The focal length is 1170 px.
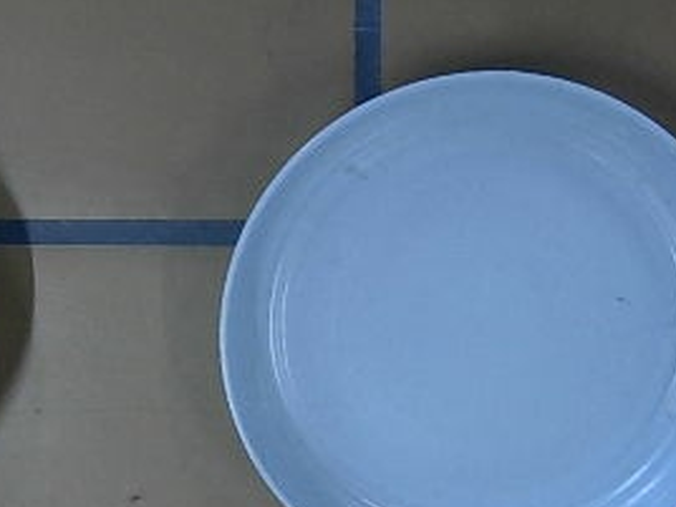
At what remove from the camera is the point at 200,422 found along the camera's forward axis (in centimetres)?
47.2

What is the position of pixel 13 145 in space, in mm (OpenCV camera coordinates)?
(-124, -42, 456)

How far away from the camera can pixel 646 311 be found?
1.483 feet

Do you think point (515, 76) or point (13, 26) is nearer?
point (515, 76)

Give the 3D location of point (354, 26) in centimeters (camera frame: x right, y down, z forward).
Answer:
(0.6, -8.5, 44.3)

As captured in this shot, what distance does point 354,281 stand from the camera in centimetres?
45.2

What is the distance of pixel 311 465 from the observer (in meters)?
0.460

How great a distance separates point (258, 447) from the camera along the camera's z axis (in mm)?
450

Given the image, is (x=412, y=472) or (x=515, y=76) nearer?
(x=515, y=76)

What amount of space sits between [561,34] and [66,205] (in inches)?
7.88

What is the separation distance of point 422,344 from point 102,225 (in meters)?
0.133

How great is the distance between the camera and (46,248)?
18.21 inches

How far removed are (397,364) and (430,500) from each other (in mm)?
58

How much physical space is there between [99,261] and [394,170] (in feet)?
0.398

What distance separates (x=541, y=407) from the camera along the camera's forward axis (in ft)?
1.509

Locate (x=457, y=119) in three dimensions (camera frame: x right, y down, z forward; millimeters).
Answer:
(44, -50, 435)

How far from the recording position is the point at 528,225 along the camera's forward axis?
44.8cm

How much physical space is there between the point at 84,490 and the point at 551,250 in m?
0.211

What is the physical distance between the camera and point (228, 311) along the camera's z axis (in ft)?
1.442

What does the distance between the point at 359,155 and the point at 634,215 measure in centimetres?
10.7
